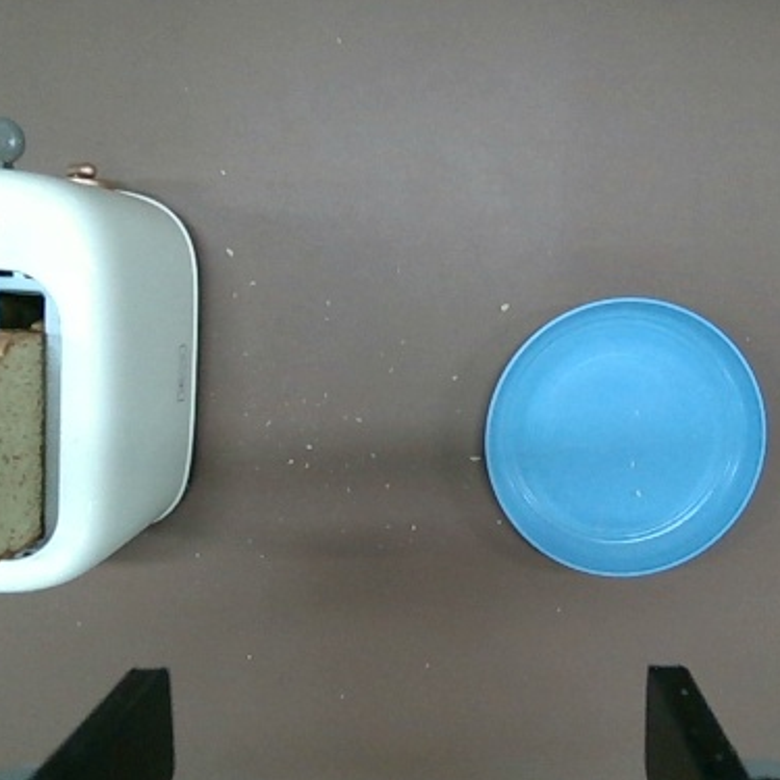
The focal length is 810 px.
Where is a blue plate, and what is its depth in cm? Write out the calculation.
Pixel: (625, 442)
Endpoints: (485, 436), (764, 436)
Apparent span = 764 - 485 = 279 px
Actual span: about 19.8 cm
Depth = focal length * actual span / apparent span = 810 * 19.8 / 279 = 57.5 cm
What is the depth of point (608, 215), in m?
0.568
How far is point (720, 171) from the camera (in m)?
0.567
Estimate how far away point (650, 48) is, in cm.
55.6
